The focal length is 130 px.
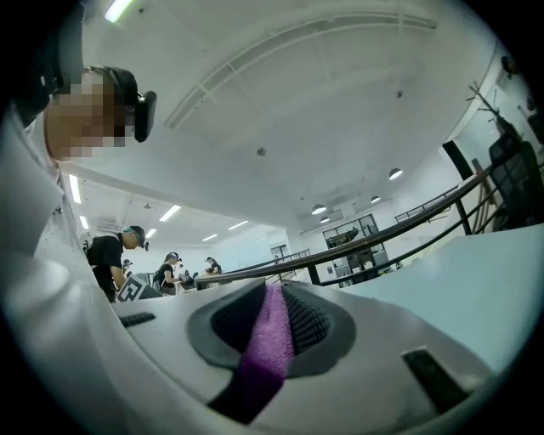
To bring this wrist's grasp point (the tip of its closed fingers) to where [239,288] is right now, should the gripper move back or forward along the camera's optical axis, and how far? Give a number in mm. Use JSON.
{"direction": "back", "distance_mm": 25}

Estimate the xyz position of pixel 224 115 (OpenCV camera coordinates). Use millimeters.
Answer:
(-918, -1892, 2011)

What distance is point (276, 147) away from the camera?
2958 mm

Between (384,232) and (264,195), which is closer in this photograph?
(384,232)

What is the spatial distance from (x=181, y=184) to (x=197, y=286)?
1587mm

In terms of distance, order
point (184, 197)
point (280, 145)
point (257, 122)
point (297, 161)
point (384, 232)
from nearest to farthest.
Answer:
1. point (384, 232)
2. point (184, 197)
3. point (257, 122)
4. point (280, 145)
5. point (297, 161)

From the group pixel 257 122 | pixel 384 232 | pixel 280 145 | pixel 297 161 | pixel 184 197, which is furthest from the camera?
pixel 297 161

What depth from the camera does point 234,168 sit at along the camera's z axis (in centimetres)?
299.1

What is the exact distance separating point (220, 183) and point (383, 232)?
107.95 inches

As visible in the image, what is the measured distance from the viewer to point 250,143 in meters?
2.710

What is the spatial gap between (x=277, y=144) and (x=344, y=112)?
5.845ft

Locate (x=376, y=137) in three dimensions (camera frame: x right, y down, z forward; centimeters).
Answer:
(310.5, -233.3, 287.6)

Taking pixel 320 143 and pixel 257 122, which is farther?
pixel 320 143

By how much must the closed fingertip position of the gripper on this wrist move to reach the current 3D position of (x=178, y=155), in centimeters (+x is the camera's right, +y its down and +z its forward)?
(-162.7, -106.9, 169.5)

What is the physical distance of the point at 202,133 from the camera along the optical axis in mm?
2191

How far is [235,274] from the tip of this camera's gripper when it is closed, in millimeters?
1343

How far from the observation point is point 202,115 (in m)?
1.862

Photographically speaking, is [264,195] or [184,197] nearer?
[184,197]

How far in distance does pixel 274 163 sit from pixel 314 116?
156.1 centimetres

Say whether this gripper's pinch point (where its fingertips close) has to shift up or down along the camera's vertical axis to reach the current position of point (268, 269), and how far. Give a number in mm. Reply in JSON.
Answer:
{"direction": "down", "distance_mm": 435}

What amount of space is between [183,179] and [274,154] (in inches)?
87.54

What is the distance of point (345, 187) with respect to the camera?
16.231 feet

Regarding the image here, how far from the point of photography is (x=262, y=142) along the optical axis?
275.4 centimetres

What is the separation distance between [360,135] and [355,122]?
0.512m

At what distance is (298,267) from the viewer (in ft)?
3.187

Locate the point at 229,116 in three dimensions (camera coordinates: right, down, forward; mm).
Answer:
(-828, -1893, 2054)

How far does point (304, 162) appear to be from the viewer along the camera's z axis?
139.83 inches
